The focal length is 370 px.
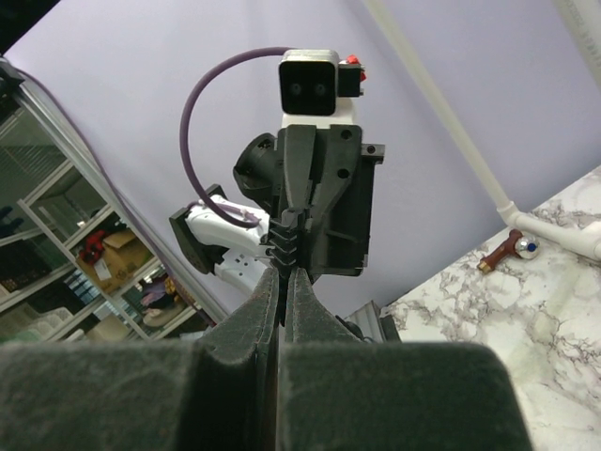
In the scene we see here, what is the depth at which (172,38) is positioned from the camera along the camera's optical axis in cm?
74.2

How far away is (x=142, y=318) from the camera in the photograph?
254.8cm

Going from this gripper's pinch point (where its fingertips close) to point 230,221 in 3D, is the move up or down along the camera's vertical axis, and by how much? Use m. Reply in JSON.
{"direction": "up", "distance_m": 0.027}

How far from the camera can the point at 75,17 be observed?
74.2cm

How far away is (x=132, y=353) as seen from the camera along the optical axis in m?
0.03

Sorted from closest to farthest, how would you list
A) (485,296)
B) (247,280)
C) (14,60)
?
1. (247,280)
2. (485,296)
3. (14,60)

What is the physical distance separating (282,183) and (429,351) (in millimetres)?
228

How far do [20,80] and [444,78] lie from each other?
0.86 meters

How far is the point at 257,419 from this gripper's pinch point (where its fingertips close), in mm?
90

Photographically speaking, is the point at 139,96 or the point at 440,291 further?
the point at 139,96

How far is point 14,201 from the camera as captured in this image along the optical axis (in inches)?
99.66

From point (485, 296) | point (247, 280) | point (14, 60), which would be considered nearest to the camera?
point (247, 280)

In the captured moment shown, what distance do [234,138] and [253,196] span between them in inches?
17.81

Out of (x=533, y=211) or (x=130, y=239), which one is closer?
(x=533, y=211)

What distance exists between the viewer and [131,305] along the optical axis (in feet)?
8.58

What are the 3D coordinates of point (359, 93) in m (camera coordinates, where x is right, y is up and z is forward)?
(0.042, 0.099, 0.272)

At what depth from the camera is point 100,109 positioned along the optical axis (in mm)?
785

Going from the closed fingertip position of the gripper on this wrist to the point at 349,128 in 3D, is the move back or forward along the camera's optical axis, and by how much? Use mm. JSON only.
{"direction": "forward", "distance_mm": 100}

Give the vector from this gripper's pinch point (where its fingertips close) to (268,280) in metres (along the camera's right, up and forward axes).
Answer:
(-0.006, 0.002, -0.024)

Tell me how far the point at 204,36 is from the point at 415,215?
0.58m

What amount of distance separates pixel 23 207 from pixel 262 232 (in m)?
2.52

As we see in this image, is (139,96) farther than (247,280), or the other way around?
(139,96)

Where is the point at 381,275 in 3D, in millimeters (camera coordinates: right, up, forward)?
(182, -111, 850)

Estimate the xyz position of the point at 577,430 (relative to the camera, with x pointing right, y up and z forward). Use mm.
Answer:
(273, -202, 362)

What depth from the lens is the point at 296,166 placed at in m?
0.24

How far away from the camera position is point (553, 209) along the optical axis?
0.69m

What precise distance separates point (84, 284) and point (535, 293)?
287.5 centimetres
